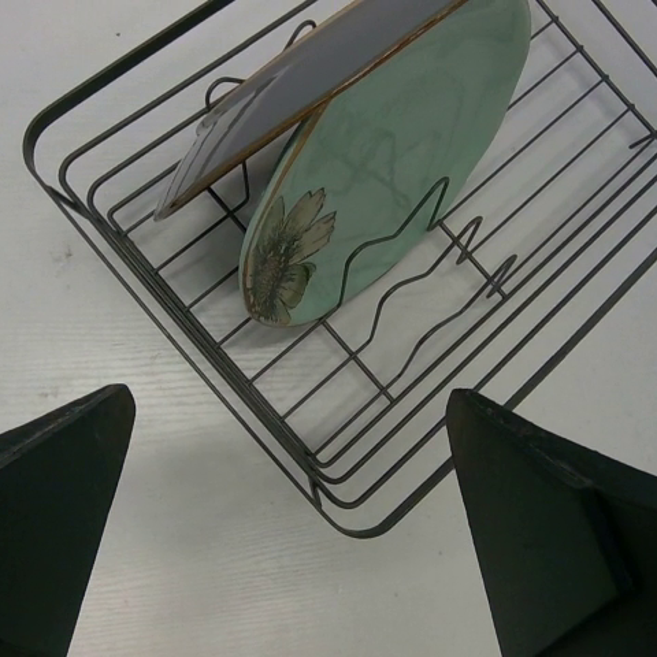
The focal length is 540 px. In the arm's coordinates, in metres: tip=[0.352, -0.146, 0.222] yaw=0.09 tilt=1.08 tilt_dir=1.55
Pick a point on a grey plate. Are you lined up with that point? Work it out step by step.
Grey plate: at (359, 37)
Going straight down, the gripper lands at: (239, 422)
Error right in the image: about 0.026 m
Error up in the image: about 0.132 m
Image right, in the arm's axes = (cos(yaw), sin(yaw)) = (cos(0.09), sin(0.09)) = (0.996, 0.090)
Image up, in the arm's axes = (-sin(yaw), cos(yaw)) = (-0.090, 0.996)
Move = error right * image right + error up * image up = 0.026 * (0.996, 0.090) + 0.132 * (-0.090, 0.996) = (0.014, 0.134) m
New position = tip + move = (0.352, -0.146) + (0.014, 0.134) = (0.366, -0.012) m
Length of the move = sqrt(0.014^2 + 0.134^2) = 0.135 m
Lined up (within 0.02 m)? 0.135 >= 0.02, so no
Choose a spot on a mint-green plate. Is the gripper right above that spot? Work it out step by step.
Mint-green plate: at (414, 126)
Going straight down, the gripper lands at: (239, 422)
Error right in the image: about 0.074 m
Error up in the image: about 0.143 m
Image right, in the arm's axes = (cos(yaw), sin(yaw)) = (cos(0.09), sin(0.09)) = (0.996, 0.090)
Image up, in the arm's axes = (-sin(yaw), cos(yaw)) = (-0.090, 0.996)
Move = error right * image right + error up * image up = 0.074 * (0.996, 0.090) + 0.143 * (-0.090, 0.996) = (0.061, 0.149) m
New position = tip + move = (0.352, -0.146) + (0.061, 0.149) = (0.413, 0.003) m
Length of the move = sqrt(0.061^2 + 0.149^2) = 0.161 m
Lined up (within 0.02 m)? 0.161 >= 0.02, so no
